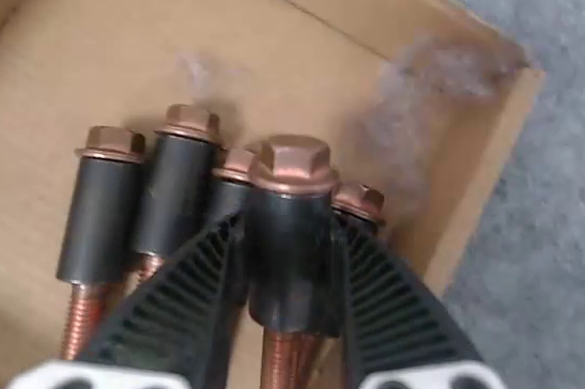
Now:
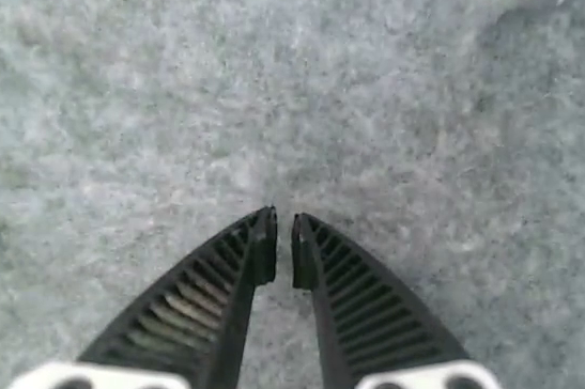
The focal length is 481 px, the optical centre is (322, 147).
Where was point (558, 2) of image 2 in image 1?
out of view
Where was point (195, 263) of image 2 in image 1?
on the gripper
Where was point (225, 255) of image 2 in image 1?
on the gripper
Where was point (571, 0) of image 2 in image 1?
out of view
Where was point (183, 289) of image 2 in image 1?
on the gripper
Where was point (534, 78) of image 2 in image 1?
out of view
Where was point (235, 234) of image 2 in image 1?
on the gripper
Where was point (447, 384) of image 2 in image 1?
on the gripper
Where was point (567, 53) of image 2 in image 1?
out of view
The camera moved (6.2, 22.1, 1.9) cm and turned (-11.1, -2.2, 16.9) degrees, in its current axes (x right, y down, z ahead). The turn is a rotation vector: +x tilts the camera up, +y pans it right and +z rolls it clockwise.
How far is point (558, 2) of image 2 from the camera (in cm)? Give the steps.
In image 1: out of view, so can't triangulate
Depth ~ 13.2 cm
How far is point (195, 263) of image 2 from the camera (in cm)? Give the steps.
In image 1: it moves with the camera, so can't triangulate
Depth ~ 10.4 cm
